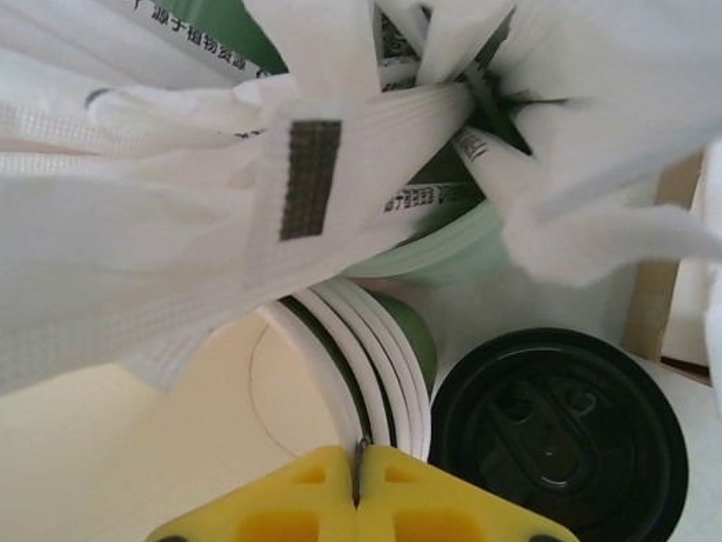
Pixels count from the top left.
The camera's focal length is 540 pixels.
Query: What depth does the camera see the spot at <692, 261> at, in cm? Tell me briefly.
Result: The spot at <692, 261> sits 19.3 centimetres from the camera.
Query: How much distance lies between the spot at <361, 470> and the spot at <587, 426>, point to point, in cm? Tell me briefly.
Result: The distance separating the spot at <361, 470> and the spot at <587, 426> is roughly 16.7 centimetres.
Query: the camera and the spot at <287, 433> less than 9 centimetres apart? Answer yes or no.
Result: No.
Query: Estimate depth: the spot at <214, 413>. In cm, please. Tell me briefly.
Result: The estimated depth of the spot at <214, 413> from the camera is 17.2 centimetres.
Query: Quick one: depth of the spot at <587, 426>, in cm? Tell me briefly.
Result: The estimated depth of the spot at <587, 426> from the camera is 21.6 centimetres.
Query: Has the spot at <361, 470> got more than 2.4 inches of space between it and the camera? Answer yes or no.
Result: Yes.
